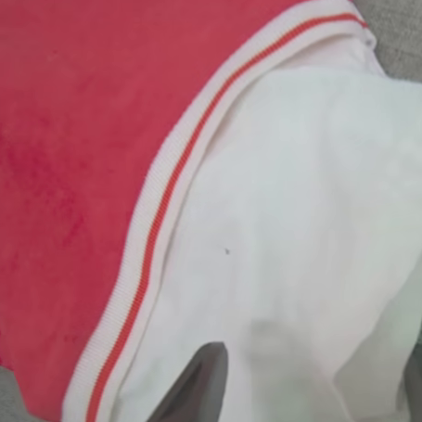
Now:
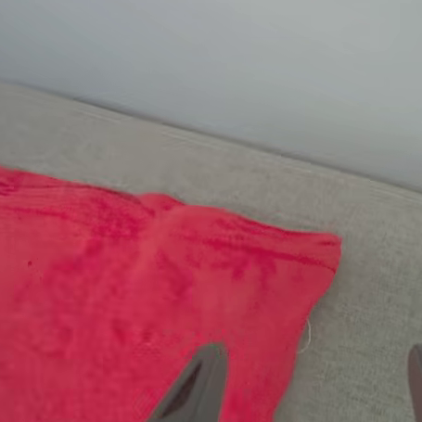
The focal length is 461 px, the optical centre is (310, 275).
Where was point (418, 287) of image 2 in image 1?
out of view
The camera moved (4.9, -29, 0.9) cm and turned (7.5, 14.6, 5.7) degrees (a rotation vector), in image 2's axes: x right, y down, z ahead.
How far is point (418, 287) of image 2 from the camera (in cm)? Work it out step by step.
Same point in image 1: out of view, so can't triangulate
Depth by eye ≈ 21.8 cm
